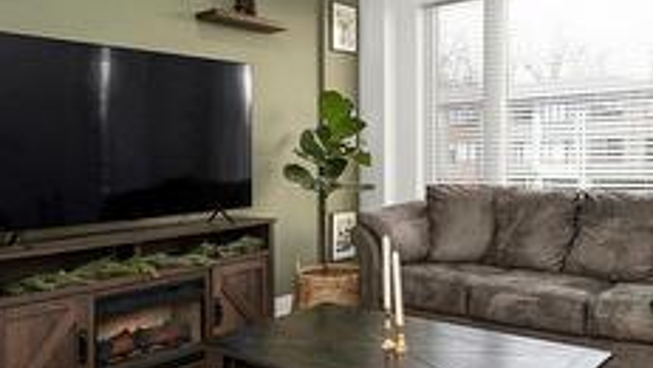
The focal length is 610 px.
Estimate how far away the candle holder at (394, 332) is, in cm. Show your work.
Edge pixels: (393, 314), (393, 356)
Real size ≈ 14.1 cm
Apparent size = 356 - 314 = 42 px
Distance = focal length * real size / apparent size = 610 * 14.1 / 42 = 204.8 cm
